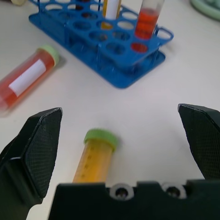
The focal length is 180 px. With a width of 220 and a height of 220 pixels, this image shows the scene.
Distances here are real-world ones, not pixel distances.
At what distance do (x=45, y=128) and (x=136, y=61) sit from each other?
0.621ft

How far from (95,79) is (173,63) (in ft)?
0.480

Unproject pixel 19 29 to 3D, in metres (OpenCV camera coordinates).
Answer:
(-0.159, -0.142, 0.312)

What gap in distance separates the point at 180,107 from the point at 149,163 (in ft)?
0.387

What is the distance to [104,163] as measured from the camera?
17.8cm

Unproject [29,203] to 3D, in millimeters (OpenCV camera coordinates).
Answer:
(-30, 35, 68)

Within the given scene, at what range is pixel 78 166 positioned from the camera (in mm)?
177

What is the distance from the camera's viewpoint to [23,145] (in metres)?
0.063

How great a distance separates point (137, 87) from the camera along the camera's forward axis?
27.3 cm

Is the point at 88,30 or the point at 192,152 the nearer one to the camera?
the point at 192,152

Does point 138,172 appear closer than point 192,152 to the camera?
No

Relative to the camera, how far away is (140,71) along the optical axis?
282 mm

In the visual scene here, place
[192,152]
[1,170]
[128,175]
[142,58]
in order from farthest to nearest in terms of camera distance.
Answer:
[142,58] → [128,175] → [192,152] → [1,170]

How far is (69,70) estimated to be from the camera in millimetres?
271

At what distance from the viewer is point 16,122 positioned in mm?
207

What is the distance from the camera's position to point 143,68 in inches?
11.24

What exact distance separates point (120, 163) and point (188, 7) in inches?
19.23

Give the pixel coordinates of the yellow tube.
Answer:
(97, 155)
